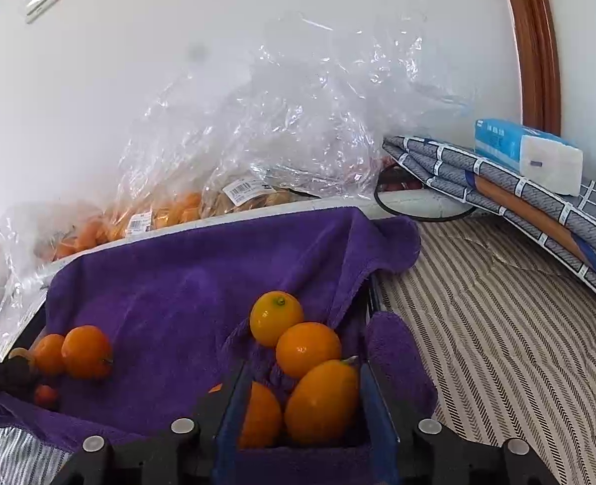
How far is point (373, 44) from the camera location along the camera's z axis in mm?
224

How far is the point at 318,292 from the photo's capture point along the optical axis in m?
0.210

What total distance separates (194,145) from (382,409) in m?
0.409

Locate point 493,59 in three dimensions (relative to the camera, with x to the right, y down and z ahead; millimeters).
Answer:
(317, -324, 368)

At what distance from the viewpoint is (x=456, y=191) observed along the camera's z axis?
25.7 cm

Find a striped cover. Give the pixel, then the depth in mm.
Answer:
(524, 349), 143 mm

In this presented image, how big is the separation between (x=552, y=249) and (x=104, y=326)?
1.281 ft

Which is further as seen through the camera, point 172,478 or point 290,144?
point 290,144

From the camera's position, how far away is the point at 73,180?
0.441 m

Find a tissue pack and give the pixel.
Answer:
(529, 155)

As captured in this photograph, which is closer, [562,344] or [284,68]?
[562,344]

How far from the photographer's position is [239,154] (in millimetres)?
364

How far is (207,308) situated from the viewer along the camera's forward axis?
226 mm

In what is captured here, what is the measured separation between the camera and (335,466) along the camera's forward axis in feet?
0.292

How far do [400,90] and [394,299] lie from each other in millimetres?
167

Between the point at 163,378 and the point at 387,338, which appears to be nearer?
the point at 387,338

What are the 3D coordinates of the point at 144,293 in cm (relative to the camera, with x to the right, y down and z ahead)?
(-14.8, 4.5, 26.7)

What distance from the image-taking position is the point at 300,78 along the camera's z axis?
304 millimetres

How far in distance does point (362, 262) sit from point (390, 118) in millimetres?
155

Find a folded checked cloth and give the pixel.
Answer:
(574, 230)
